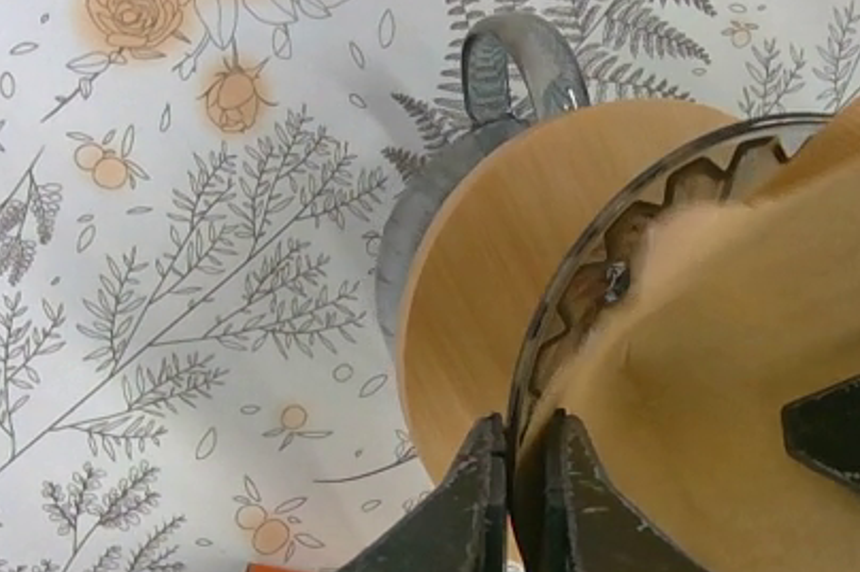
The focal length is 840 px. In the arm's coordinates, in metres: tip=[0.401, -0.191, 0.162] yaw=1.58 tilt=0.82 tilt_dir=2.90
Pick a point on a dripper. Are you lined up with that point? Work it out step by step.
Dripper: at (475, 275)
Where the gripper would land if lowered vertically: (488, 407)
Offset right in the image ≈ -0.003 m
Offset up in the image ≈ 0.029 m
Image right, in the arm's axes = (cos(yaw), sin(yaw)) = (cos(1.58), sin(1.58)) = (-0.009, 1.000)
Image up, in the arm's axes = (-sin(yaw), cos(yaw)) = (-1.000, -0.009)
Move = offset right × image right + offset up × image up = -0.003 × (-0.009, 1.000) + 0.029 × (-1.000, -0.009) = (-0.029, -0.003) m
New position = tip + move = (0.401, -0.191) + (-0.029, -0.003) = (0.372, -0.194) m
Length of the move = √((-0.029)² + (-0.003)²) = 0.029 m
Lined up (within 0.02 m)? 0.029 ≥ 0.02, so no
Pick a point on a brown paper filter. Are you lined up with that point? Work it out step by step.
Brown paper filter: at (848, 328)
Where the gripper would land if lowered vertically: (488, 407)
Offset right in the image ≈ 0.067 m
Offset up in the image ≈ 0.018 m
Image right, in the arm's axes = (cos(yaw), sin(yaw)) = (cos(1.58), sin(1.58)) = (-0.009, 1.000)
Image up, in the arm's axes = (-sin(yaw), cos(yaw)) = (-1.000, -0.009)
Move = offset right × image right + offset up × image up = 0.067 × (-0.009, 1.000) + 0.018 × (-1.000, -0.009) = (-0.019, 0.067) m
New position = tip + move = (0.401, -0.191) + (-0.019, 0.067) = (0.382, -0.124) m
Length of the move = √((-0.019)² + 0.067²) = 0.070 m
Lined up (within 0.02 m)? 0.070 ≥ 0.02, so no
